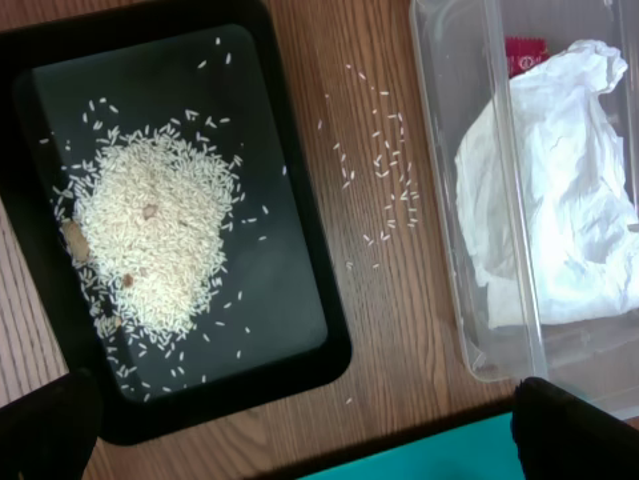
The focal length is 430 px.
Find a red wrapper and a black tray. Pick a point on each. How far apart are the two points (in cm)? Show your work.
Red wrapper: at (527, 54), depth ≈ 29.2 cm
Black tray: at (123, 54), depth ≈ 29.1 cm
Offset in the image plane ≈ 27.4 cm
Depth offset = 29.2 − 29.1 = 0.1 cm
Distance = √(offset in the image plane² + depth offset²) = √(27.4² + 0.1²) = 27.4 cm
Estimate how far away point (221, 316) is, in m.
0.329
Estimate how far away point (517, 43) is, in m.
0.293
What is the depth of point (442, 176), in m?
0.339
